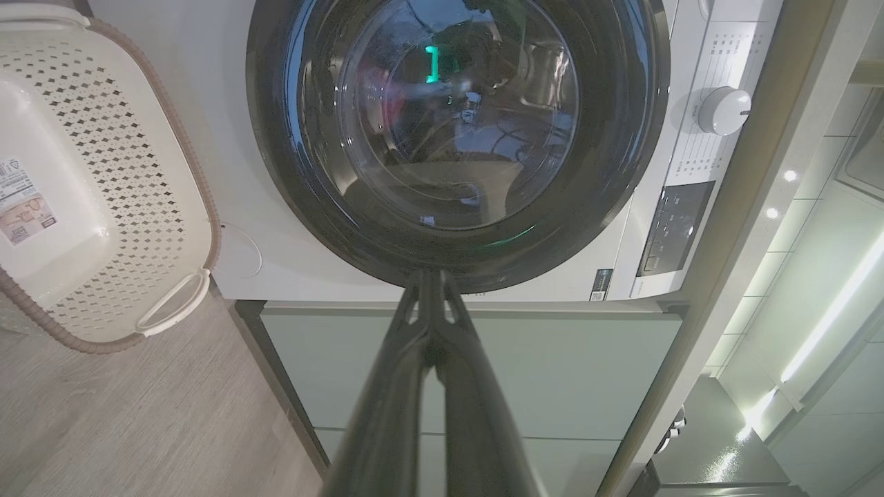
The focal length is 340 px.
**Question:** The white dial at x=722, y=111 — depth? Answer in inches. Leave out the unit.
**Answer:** 15.4

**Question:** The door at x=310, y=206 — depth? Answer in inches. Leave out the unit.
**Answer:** 18.2

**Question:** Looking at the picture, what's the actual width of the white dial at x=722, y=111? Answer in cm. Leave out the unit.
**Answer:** 5.9

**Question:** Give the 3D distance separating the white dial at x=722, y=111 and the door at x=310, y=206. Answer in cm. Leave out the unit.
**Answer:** 52.8

